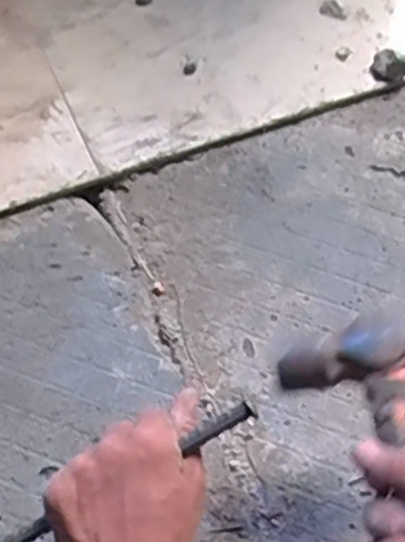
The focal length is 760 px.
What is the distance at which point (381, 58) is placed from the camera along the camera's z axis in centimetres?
73.6

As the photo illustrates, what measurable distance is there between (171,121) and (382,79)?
20.7 centimetres

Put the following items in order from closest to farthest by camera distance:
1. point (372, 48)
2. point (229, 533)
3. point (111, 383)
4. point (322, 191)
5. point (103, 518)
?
point (103, 518)
point (229, 533)
point (111, 383)
point (322, 191)
point (372, 48)

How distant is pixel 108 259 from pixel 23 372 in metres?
0.117

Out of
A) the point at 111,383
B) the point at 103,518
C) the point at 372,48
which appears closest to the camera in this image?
the point at 103,518

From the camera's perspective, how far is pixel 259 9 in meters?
0.768

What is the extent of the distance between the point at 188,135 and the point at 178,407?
0.299 m

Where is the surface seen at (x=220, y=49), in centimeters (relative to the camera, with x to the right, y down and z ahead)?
(1.7, -21.1, 73.9)

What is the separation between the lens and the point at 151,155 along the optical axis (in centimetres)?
67.9

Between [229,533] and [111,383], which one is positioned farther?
[111,383]

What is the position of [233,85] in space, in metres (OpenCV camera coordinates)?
(0.029, -0.174, 0.725)

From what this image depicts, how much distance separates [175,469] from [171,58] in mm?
433

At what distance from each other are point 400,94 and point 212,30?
193mm

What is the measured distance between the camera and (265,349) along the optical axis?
0.590m

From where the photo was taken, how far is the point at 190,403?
49.1 cm

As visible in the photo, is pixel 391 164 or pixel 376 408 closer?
pixel 376 408

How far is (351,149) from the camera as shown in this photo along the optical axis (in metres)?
0.695

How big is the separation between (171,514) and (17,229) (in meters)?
0.308

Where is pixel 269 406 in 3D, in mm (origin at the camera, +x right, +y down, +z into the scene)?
(51, 103, 569)

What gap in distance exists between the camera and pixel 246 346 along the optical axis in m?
0.593

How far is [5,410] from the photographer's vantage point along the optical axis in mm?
561

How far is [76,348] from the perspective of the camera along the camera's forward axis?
589 mm
